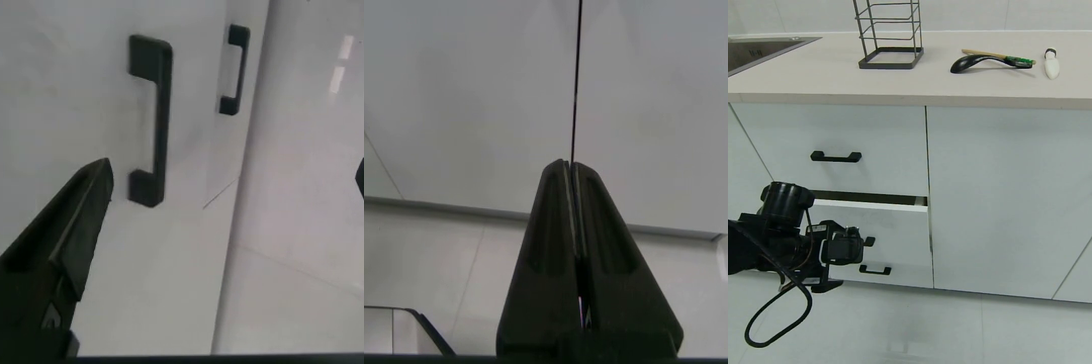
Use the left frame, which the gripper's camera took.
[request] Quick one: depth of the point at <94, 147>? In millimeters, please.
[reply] 250 mm
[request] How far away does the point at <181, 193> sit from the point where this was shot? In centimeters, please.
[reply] 38.3 cm
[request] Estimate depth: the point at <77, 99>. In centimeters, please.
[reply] 22.7 cm
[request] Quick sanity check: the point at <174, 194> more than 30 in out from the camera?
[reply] Nope
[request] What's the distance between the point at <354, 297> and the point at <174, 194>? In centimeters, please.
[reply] 51.3 cm
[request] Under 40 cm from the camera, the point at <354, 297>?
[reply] Nope
